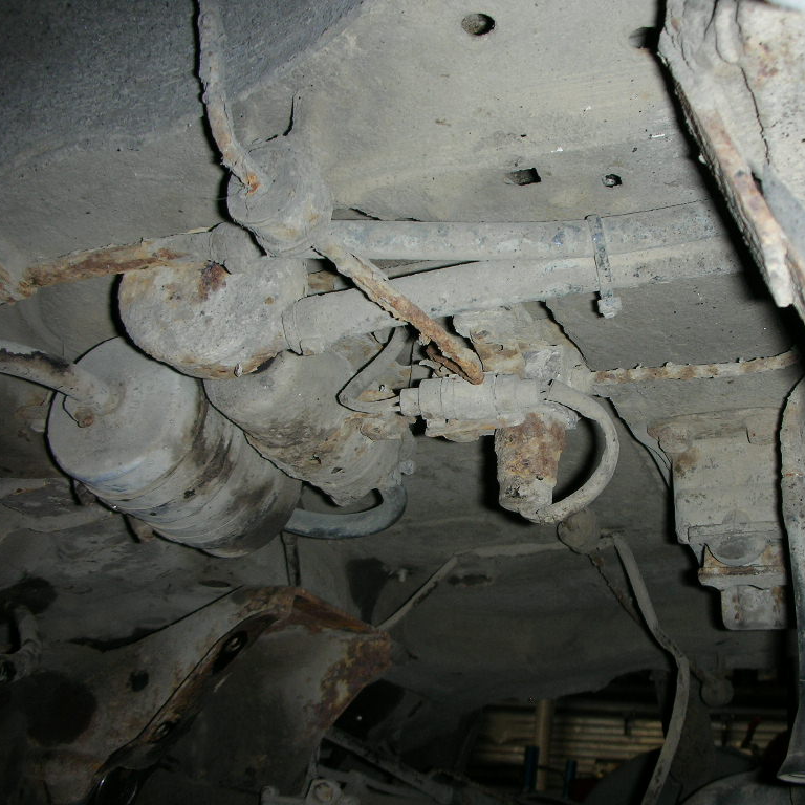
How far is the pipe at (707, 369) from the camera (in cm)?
58.0
